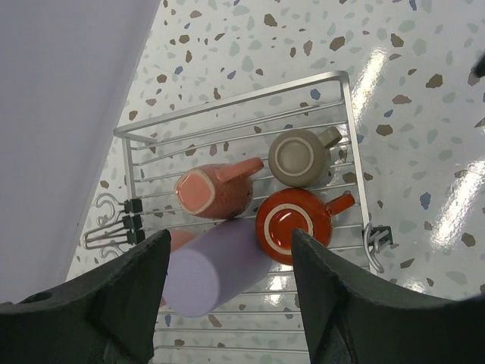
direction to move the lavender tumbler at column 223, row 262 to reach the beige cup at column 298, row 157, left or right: right
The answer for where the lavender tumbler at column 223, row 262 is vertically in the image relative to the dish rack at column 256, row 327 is up.
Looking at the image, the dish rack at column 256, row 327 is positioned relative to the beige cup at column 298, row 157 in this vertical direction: down.
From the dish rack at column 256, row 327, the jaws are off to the left as seen in the photo.
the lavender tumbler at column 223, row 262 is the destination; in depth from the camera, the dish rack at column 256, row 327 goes closer
